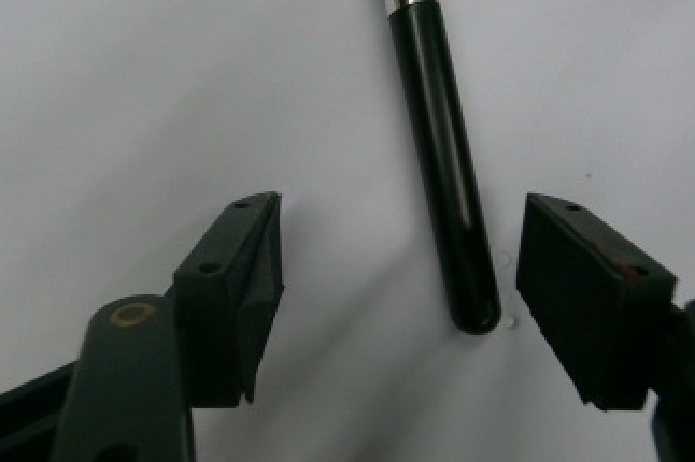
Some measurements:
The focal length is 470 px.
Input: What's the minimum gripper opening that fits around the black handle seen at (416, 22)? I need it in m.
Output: Roughly 0.011 m
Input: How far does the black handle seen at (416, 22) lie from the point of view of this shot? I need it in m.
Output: Roughly 0.100 m
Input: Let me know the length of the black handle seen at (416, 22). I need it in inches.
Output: Roughly 2.9 in
